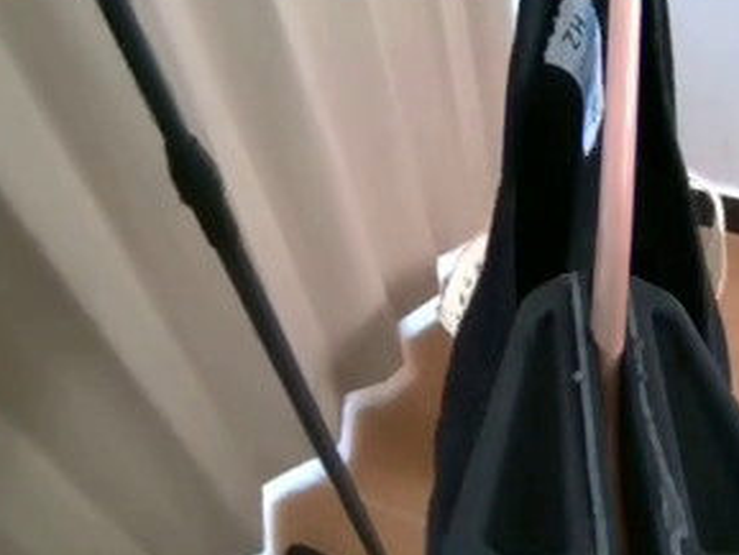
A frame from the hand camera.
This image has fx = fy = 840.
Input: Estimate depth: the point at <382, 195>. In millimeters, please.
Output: about 1360 millimeters
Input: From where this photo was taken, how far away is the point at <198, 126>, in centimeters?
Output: about 97.5 centimeters
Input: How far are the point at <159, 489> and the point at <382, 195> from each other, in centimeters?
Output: about 55.1 centimeters
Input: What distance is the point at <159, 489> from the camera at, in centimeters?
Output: about 112.9 centimeters
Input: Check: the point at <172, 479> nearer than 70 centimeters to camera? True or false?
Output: false
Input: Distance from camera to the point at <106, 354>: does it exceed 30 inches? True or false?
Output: true
